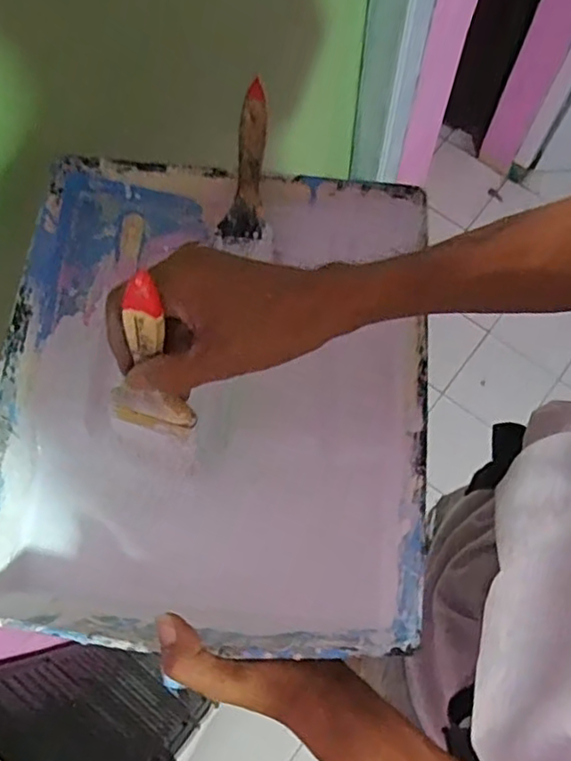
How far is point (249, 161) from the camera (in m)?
0.464
